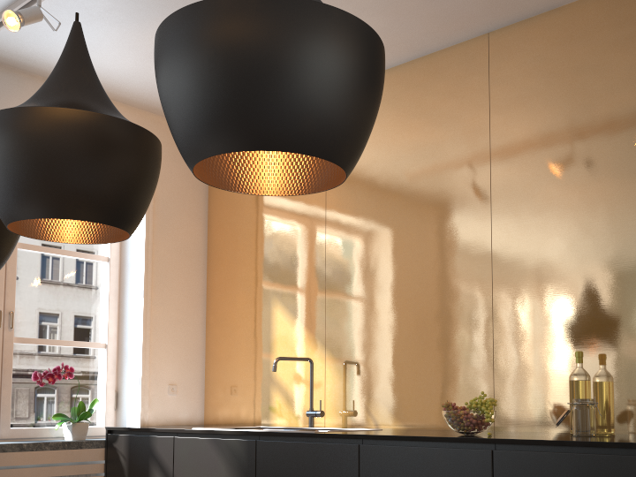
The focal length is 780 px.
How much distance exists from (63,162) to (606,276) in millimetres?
2308

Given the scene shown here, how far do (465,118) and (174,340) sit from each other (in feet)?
7.34

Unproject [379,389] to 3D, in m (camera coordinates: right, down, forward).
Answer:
(0.32, 0.78, 3.96)

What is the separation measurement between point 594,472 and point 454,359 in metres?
1.31

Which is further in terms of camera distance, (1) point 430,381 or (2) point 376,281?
(2) point 376,281

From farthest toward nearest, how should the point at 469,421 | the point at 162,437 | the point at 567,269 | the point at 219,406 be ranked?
the point at 219,406
the point at 162,437
the point at 567,269
the point at 469,421

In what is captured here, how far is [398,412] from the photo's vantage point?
385cm

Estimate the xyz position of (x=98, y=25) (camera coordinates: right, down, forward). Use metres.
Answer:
(-1.03, -0.99, 3.90)

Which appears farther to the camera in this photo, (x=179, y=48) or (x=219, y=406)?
(x=219, y=406)

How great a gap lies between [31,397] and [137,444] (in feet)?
158

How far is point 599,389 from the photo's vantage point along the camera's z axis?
3143 mm

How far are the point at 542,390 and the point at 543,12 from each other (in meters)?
1.72

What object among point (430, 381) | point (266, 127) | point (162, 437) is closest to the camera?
point (266, 127)

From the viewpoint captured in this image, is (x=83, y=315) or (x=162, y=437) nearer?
(x=162, y=437)

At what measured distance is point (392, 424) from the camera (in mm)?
3866

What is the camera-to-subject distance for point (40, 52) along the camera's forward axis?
165 inches

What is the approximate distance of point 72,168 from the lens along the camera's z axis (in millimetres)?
1752

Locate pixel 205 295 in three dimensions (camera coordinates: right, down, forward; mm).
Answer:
(-724, 370, 5080)

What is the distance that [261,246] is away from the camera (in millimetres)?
4777

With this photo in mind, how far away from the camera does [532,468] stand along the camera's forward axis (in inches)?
100

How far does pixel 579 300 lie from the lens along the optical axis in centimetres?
328

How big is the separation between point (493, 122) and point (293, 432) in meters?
1.72

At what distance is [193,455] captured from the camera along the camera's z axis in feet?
12.5
